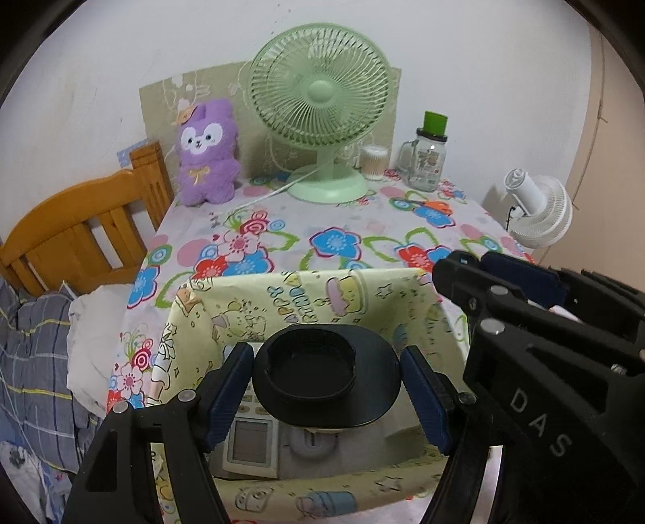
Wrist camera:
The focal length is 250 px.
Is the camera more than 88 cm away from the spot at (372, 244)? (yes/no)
No.
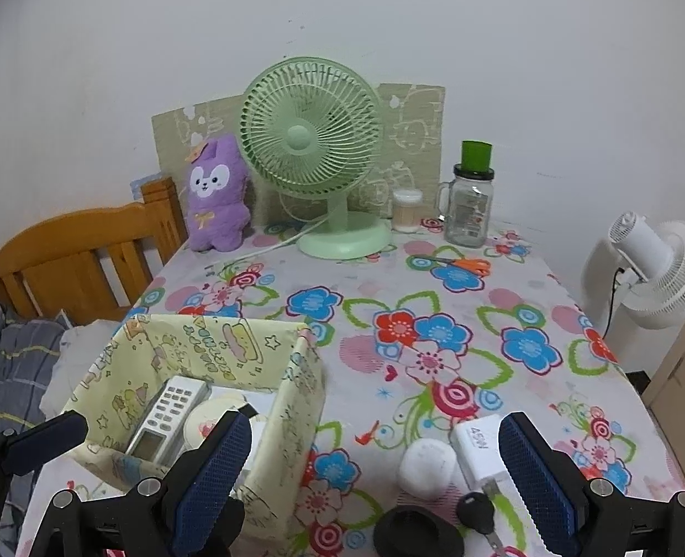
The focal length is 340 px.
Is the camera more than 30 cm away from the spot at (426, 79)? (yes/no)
Yes.
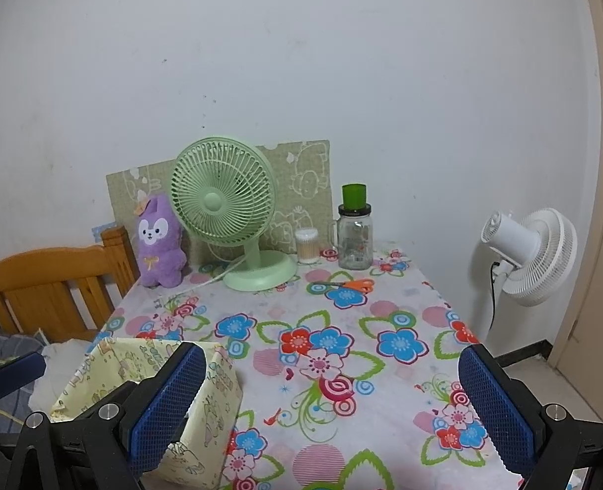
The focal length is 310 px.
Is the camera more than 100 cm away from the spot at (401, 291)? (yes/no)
No.
